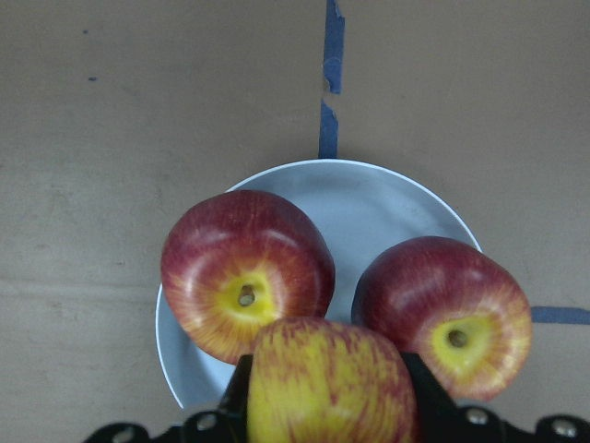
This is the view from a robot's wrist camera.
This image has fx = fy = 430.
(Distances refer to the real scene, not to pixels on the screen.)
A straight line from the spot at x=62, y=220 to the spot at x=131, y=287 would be 54 millimetres long.
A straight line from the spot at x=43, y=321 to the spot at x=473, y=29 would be 289 millimetres long.
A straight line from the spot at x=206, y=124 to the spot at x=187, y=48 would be 40 millimetres long.
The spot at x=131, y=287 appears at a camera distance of 245 millimetres.
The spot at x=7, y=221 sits 239 millimetres from the camera.
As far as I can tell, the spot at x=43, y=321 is 248 millimetres from the camera.
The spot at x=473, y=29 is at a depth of 221 millimetres.
